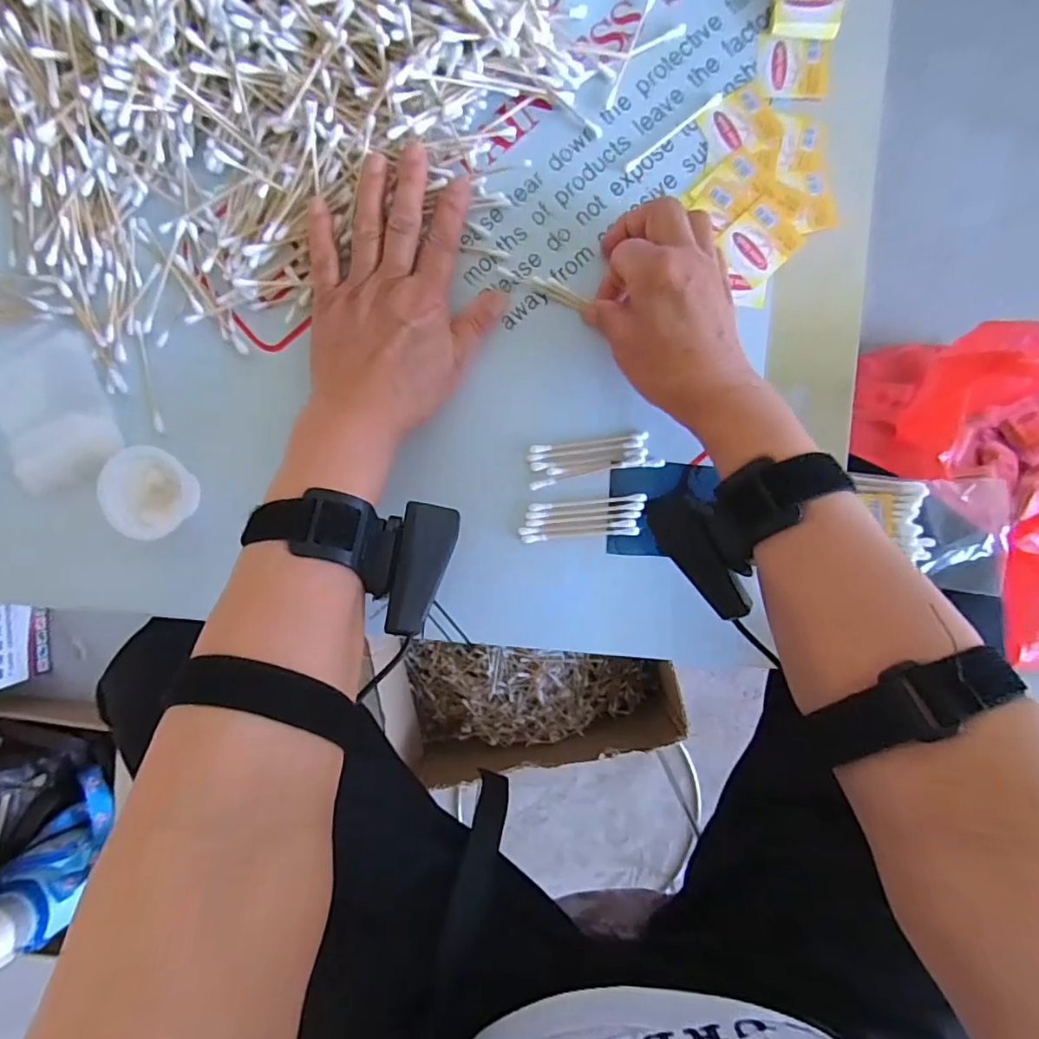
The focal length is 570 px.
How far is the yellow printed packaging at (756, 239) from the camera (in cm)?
35.1
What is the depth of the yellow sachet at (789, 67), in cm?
35.0
